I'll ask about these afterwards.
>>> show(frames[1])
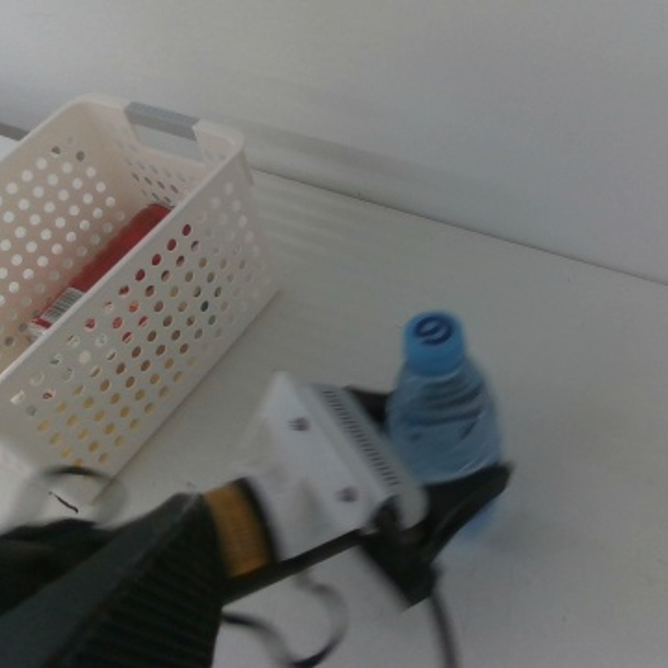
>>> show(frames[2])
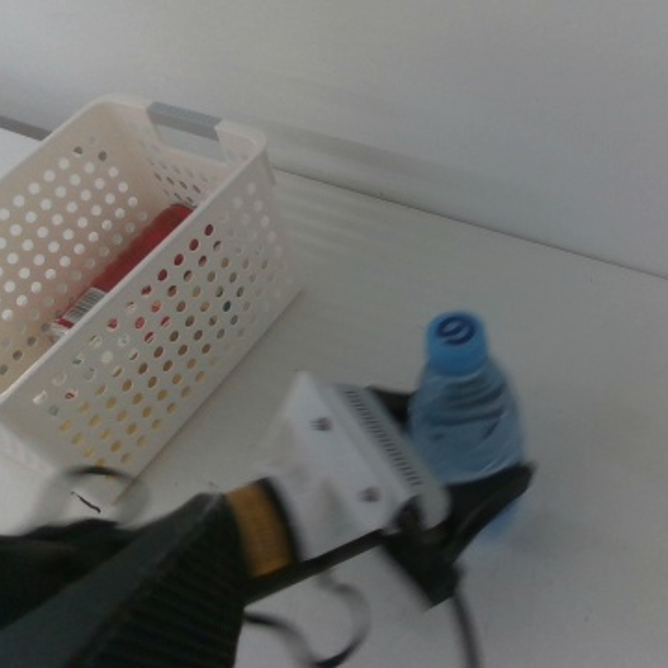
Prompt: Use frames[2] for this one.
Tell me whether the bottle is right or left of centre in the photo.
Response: right

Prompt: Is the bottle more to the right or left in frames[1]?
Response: right

